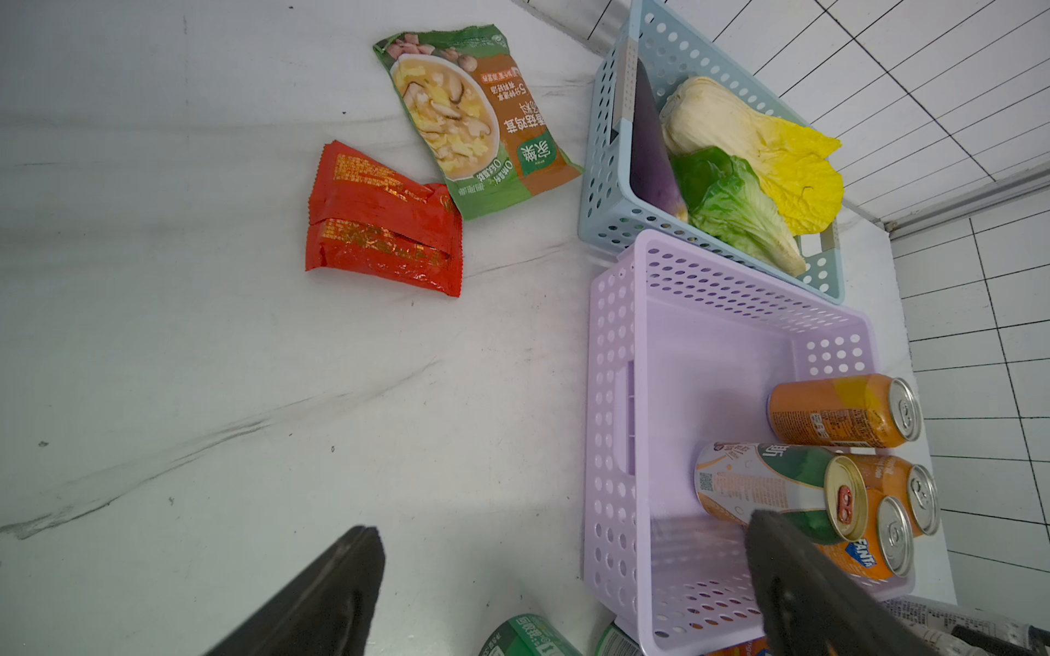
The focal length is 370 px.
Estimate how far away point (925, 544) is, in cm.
55.8
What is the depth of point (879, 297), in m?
0.639
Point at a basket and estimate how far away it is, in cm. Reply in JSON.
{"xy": [705, 331], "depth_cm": 39.5}
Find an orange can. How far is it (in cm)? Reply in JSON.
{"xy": [851, 411], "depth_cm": 33.4}
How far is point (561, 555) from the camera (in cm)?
27.7
